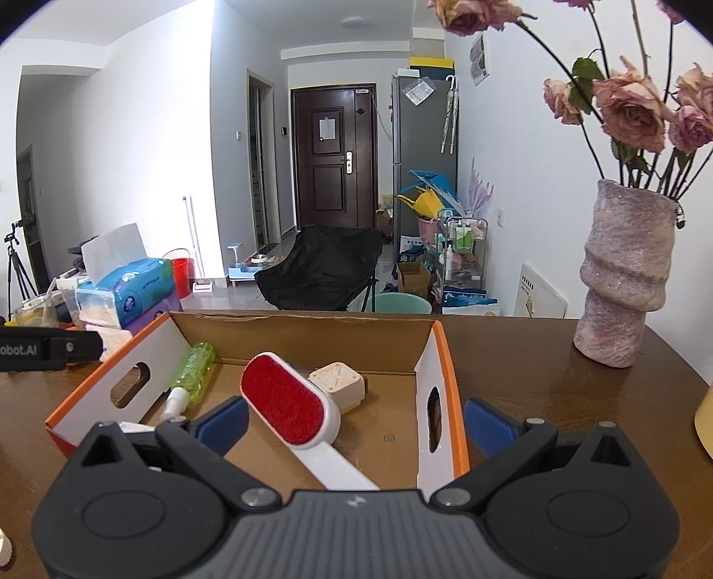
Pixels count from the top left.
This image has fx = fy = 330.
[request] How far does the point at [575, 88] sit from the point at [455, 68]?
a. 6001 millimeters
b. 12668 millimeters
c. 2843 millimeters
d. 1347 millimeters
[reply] c. 2843 millimeters
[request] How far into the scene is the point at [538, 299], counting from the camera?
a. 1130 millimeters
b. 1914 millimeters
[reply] a. 1130 millimeters
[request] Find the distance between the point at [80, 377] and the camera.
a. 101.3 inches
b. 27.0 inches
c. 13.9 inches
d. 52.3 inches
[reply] c. 13.9 inches
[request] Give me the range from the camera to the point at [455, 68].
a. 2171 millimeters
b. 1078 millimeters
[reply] a. 2171 millimeters
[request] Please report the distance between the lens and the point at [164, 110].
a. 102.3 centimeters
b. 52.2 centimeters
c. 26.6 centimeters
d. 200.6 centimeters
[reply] d. 200.6 centimeters
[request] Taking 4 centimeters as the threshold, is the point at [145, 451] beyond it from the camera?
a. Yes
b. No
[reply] a. Yes
